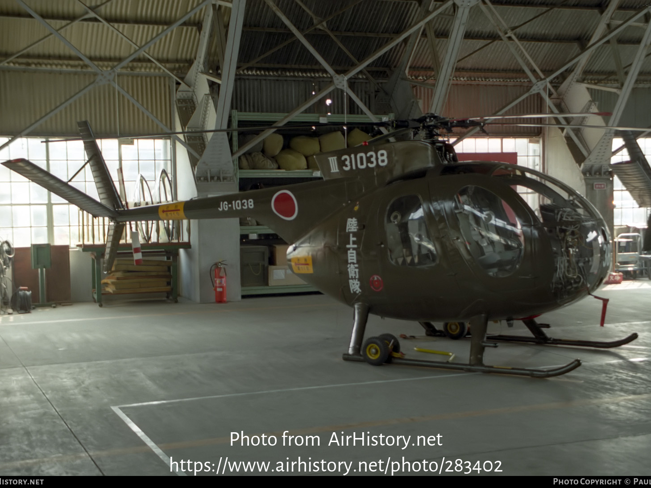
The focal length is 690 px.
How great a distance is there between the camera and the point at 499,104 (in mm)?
18663

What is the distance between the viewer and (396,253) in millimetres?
7867

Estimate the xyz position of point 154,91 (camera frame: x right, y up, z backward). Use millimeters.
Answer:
(-3996, 3555, -16048)

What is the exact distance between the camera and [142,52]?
14428mm

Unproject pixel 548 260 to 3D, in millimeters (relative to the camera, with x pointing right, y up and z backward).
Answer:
(2296, -173, -7028)

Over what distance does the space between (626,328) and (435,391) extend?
4946 mm

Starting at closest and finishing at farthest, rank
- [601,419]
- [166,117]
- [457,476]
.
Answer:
1. [457,476]
2. [601,419]
3. [166,117]

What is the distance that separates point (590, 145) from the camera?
1755cm

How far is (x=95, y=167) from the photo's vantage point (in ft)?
34.1

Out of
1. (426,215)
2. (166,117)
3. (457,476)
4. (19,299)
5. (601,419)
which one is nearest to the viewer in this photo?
(457,476)

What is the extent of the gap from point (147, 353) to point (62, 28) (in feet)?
24.8

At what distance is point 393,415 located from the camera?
239 inches

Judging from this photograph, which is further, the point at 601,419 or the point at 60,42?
the point at 60,42

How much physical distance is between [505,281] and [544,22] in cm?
1206

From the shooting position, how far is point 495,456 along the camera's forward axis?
4970 mm

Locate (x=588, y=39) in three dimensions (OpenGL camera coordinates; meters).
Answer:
(6.84, 5.34, -17.72)

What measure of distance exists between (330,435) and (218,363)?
326 centimetres

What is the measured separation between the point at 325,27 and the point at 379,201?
8536 mm

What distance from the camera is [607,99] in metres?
19.2

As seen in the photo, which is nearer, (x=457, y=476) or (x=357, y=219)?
(x=457, y=476)

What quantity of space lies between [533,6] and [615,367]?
1125cm

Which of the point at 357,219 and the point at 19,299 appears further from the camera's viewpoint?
the point at 19,299

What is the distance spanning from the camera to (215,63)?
616 inches
